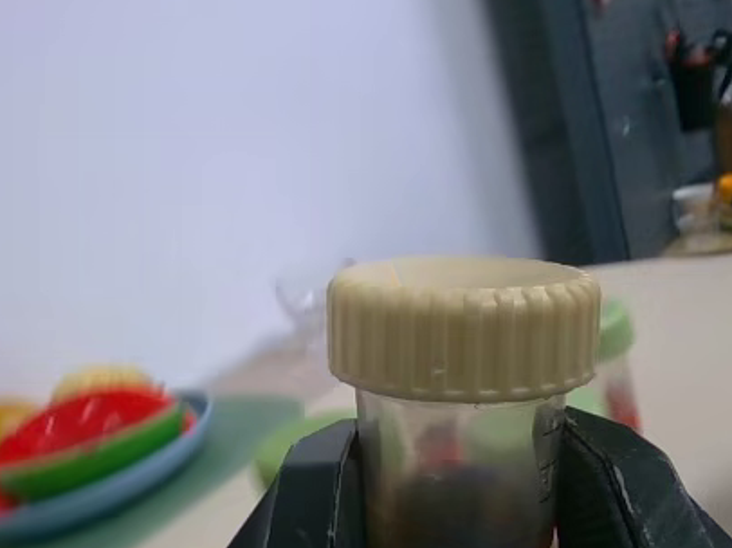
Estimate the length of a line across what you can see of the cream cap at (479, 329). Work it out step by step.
Real span ≈ 3.1 cm
Edge pixels: (327, 329), (599, 329)
Span in pixels = 599 - 327 = 272 px
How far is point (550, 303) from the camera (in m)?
0.074
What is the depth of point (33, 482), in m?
0.458
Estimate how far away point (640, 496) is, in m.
0.073
